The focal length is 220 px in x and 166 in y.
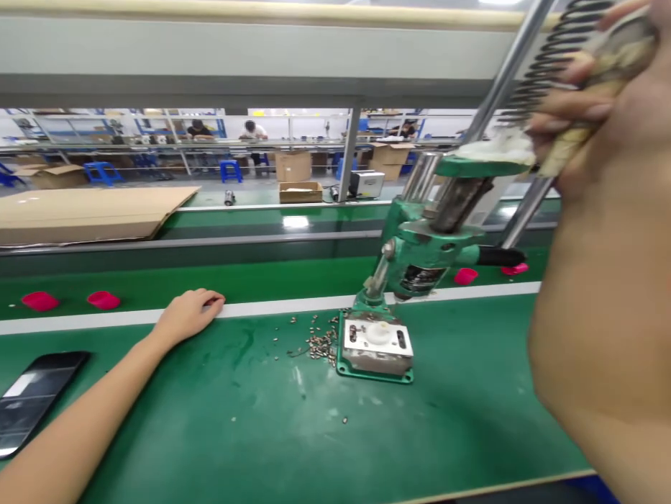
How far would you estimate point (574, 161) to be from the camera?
0.197 m

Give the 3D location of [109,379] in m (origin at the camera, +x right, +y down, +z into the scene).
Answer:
(-0.294, 0.221, 0.251)

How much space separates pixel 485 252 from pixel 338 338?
29.1 centimetres

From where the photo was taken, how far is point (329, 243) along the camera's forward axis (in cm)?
123.9

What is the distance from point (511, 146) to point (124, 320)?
55.1cm

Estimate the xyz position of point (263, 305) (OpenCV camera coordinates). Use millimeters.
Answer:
(-155, 152, 459)

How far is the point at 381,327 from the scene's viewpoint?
34.7cm

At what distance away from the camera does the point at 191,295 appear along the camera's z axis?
16.02 inches

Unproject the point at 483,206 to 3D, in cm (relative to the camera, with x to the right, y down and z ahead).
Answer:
(20.6, -8.5, 34.9)

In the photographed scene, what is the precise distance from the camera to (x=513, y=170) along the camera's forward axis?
0.153 m

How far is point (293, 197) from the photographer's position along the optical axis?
3.287 ft

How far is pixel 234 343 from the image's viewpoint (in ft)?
1.206

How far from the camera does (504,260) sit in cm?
25.2

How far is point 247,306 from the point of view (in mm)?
449
